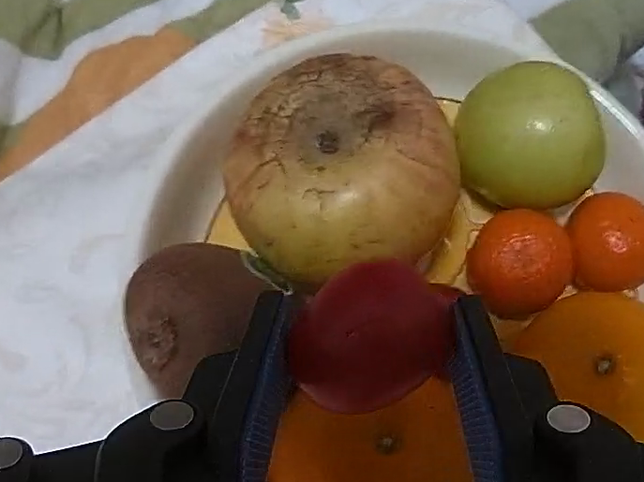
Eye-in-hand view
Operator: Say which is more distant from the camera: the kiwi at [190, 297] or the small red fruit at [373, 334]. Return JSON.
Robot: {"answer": "kiwi"}
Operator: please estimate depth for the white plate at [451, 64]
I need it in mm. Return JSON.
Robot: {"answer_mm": 226}
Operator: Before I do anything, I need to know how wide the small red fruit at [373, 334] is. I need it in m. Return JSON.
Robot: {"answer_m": 0.03}
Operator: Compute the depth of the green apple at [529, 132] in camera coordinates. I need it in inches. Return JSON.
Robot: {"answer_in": 7}
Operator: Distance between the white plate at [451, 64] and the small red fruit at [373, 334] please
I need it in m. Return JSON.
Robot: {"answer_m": 0.15}
